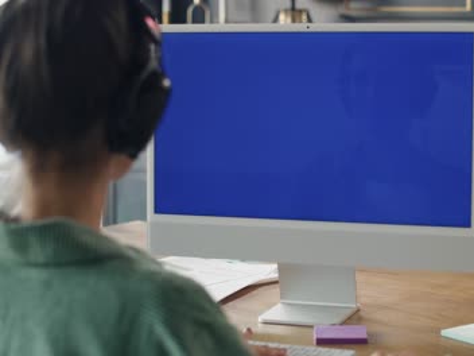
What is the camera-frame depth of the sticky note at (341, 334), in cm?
231.1
